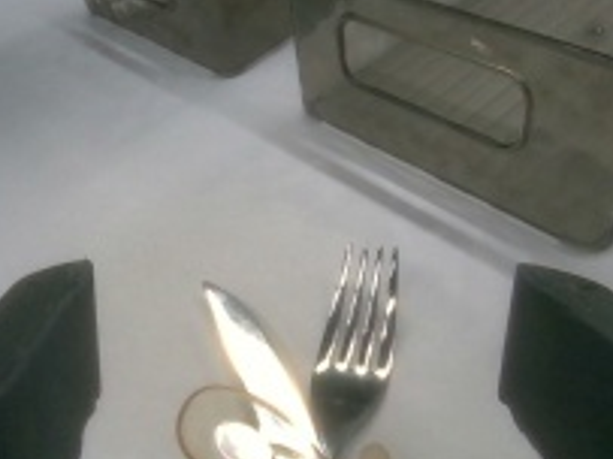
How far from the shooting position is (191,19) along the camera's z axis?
1.114 feet

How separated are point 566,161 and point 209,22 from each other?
0.622 feet

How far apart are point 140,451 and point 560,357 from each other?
5.99 inches

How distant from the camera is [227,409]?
21.1 cm

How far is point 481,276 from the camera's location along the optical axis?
9.49 inches

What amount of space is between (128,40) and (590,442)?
0.368 meters

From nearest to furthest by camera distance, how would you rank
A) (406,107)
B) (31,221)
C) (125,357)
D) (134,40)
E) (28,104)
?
1. (125,357)
2. (406,107)
3. (31,221)
4. (28,104)
5. (134,40)

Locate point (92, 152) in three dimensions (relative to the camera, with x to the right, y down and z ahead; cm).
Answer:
(-10.6, -3.8, 31.8)

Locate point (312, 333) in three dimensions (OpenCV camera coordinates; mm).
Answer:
(2, 37, 230)

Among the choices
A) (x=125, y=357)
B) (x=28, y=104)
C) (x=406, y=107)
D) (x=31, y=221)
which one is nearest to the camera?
(x=125, y=357)

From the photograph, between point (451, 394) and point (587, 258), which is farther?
point (587, 258)

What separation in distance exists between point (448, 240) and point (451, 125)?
43 mm

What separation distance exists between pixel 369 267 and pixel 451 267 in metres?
0.029

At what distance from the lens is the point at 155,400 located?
0.708ft

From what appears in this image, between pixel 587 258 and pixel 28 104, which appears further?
pixel 28 104

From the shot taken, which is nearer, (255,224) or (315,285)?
(315,285)

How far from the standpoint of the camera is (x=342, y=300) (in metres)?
0.238

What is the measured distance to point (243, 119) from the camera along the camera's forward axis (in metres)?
0.324

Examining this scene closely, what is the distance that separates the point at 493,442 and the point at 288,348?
7.1cm

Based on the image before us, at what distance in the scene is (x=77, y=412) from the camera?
0.278 feet

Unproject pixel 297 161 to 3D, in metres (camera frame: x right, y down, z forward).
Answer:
(-0.005, -0.030, 0.296)

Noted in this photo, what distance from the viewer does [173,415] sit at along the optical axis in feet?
0.694

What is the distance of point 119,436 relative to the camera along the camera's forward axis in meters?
0.207
